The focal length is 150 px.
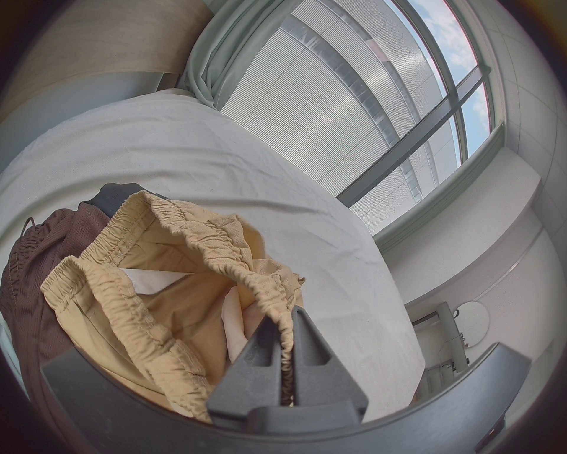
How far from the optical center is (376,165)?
47.85 inches

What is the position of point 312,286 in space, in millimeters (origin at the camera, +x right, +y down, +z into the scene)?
(76, 151, 367)

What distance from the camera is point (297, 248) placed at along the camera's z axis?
423 millimetres

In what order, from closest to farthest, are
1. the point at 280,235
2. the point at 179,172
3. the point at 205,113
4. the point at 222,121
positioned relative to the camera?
the point at 179,172 < the point at 280,235 < the point at 205,113 < the point at 222,121

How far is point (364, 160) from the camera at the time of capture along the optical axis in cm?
119.6

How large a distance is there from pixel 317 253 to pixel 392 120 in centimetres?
132.0

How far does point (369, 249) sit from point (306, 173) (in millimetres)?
783

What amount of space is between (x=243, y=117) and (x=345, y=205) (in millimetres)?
1142

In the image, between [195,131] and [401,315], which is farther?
[401,315]

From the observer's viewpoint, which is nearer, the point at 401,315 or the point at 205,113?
the point at 205,113

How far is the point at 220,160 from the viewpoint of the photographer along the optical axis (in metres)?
0.425

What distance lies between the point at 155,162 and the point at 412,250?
242.4 centimetres

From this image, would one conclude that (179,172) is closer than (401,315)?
Yes

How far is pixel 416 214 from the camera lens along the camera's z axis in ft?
4.610

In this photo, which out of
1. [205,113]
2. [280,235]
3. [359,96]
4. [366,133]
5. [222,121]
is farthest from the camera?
[366,133]

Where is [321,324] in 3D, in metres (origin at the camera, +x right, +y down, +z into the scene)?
(0.088, 0.222, 0.307)

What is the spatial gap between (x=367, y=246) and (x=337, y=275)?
70.1 cm

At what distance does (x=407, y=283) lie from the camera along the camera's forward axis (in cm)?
152.6

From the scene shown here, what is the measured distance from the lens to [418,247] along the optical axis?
155.1 cm

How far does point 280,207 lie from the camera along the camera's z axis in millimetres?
493

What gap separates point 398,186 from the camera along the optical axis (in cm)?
129.7

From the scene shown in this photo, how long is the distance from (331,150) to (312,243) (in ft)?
3.107

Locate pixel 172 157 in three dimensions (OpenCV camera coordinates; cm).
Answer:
(-26.0, -16.4, 29.5)
